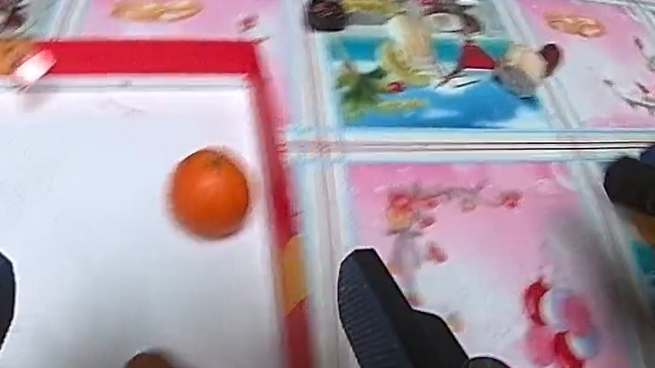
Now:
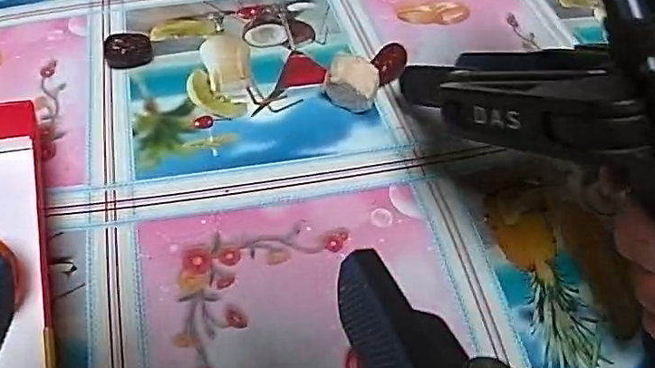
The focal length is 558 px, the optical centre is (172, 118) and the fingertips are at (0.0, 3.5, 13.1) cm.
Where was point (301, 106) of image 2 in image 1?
[477, 85]
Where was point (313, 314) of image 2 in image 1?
[498, 257]
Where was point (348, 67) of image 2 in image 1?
[523, 56]
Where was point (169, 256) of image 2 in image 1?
[376, 195]
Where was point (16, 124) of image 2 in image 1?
[239, 62]
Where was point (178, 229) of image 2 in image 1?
[383, 174]
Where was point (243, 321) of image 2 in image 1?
[443, 256]
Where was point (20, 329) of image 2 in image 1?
[244, 248]
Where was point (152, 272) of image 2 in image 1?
[362, 207]
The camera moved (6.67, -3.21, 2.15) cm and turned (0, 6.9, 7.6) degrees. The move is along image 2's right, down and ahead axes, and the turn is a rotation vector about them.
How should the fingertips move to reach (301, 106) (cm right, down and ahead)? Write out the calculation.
Match in image 1: (477, 85)
Lens distortion: too large to triangulate
Estimated depth ≈ 27.2 cm
Right of the camera = (x - centre x) · depth / focal length = (301 - 172) · 27.2 / 558 = 6.3 cm
Down from the camera = (y - centre y) · depth / focal length = (106 - 118) · 27.2 / 558 = -0.6 cm
Offset = (right, down, depth) - fingertips = (6.3, -0.6, 27.2) - (0.0, 3.5, 13.1) = (6.3, -4.1, 14.1) cm
Between the fingers? no
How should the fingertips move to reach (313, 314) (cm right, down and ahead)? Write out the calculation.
Match in image 1: (498, 257)
Lens distortion: too large to triangulate
Estimated depth ≈ 19.7 cm
Right of the camera ≈ 5.3 cm
Down from the camera ≈ 7.4 cm
Offset = (right, down, depth) - fingertips = (5.3, 7.4, 19.7) - (0.0, 3.5, 13.1) = (5.3, 3.9, 6.6) cm
Between the fingers? no
